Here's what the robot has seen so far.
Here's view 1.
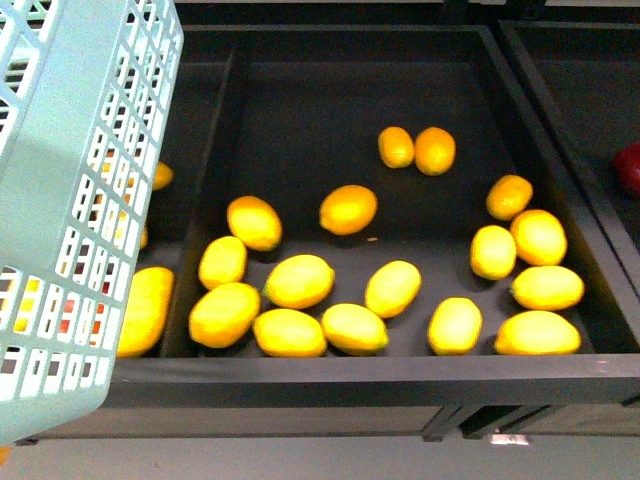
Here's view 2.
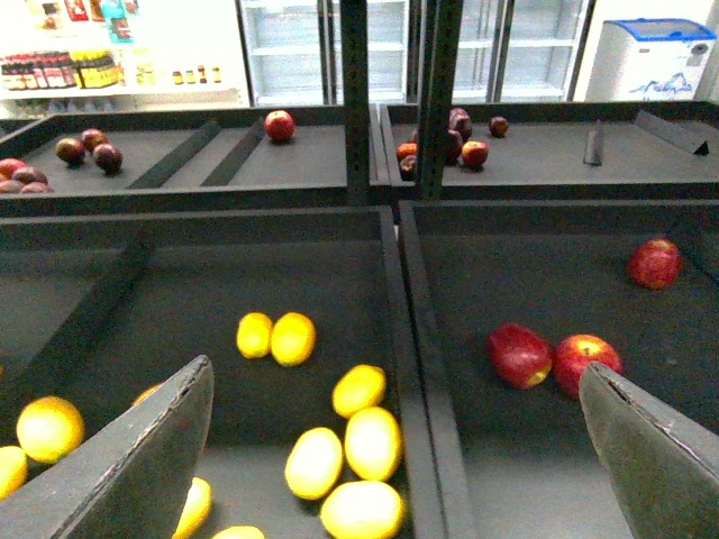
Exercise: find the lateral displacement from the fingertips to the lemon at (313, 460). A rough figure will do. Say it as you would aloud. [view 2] Sixty millimetres to the left.
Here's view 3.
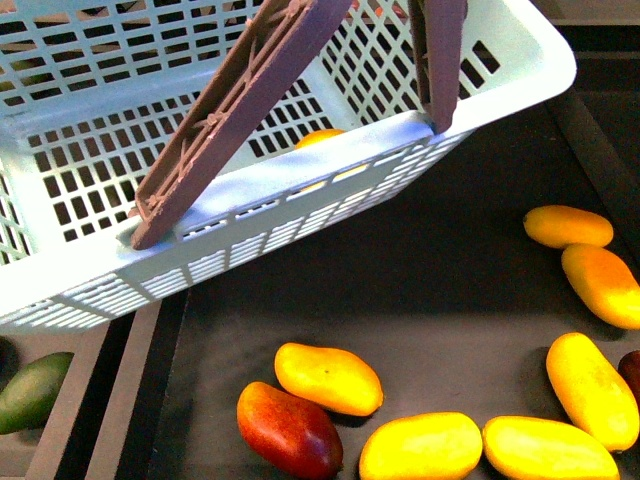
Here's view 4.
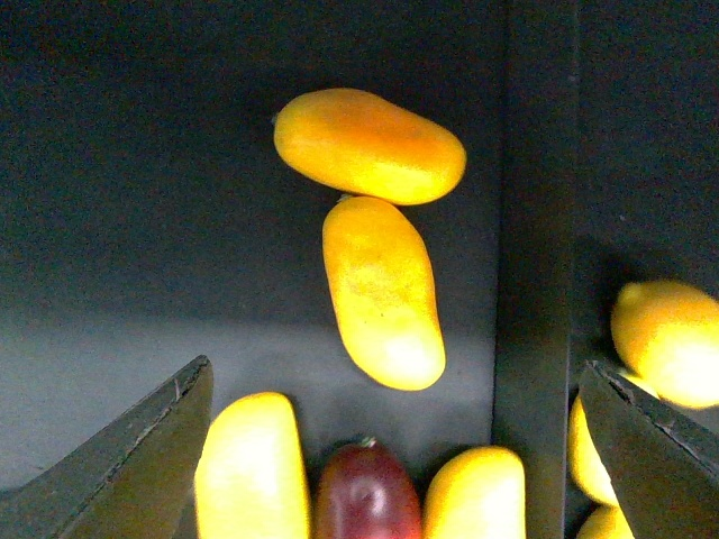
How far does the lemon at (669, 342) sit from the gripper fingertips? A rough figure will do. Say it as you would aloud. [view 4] Two hundred thirty-three millimetres.
